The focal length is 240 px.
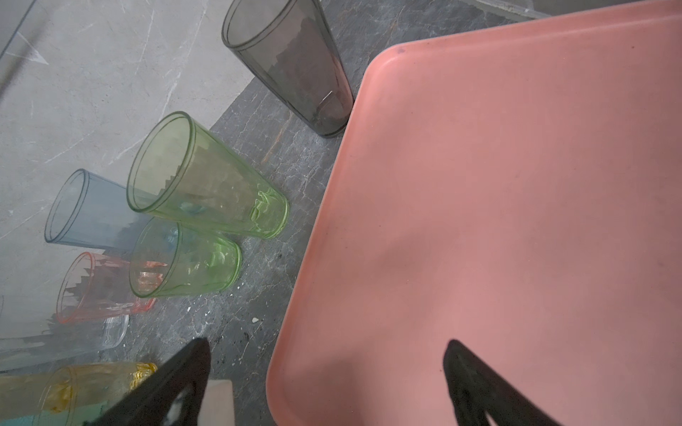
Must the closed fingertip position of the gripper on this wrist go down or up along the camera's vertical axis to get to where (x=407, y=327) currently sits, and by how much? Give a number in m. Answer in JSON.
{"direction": "down", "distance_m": 0.038}

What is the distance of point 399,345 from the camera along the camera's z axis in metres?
0.20

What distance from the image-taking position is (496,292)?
17.5 centimetres

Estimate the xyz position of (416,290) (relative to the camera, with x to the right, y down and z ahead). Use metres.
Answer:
(0.076, 0.061, 0.202)

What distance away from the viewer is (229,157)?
213 mm

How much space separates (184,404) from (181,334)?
297 mm

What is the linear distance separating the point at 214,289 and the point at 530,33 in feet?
1.32

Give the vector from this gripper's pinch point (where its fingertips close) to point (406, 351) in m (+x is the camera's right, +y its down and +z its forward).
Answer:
(0.066, 0.054, 0.097)

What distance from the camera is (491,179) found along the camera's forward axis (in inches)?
7.81

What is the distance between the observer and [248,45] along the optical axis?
0.18 metres

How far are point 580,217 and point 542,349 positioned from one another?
88mm

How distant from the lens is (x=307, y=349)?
231 mm

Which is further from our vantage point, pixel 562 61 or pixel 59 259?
pixel 59 259

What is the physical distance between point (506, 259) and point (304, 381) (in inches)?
7.80

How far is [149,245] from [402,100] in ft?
1.06

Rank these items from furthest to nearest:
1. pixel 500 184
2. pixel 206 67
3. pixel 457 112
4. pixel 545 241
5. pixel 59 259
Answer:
pixel 59 259 > pixel 206 67 > pixel 457 112 > pixel 500 184 > pixel 545 241

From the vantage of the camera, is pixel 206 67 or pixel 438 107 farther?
pixel 206 67

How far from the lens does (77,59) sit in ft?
1.06

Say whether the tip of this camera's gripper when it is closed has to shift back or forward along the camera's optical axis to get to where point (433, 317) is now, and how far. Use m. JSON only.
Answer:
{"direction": "forward", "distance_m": 0.095}

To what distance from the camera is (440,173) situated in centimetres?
22.0

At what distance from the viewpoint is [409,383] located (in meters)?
0.18

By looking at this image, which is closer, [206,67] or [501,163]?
[501,163]

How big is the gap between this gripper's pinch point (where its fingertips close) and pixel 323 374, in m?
0.15

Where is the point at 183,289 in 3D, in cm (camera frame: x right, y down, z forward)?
(-14.7, 7.4, 24.7)

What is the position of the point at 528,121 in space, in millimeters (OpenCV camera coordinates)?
(168, -71, 198)

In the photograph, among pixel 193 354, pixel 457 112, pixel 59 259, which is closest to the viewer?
pixel 193 354

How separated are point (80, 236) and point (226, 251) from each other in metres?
0.16
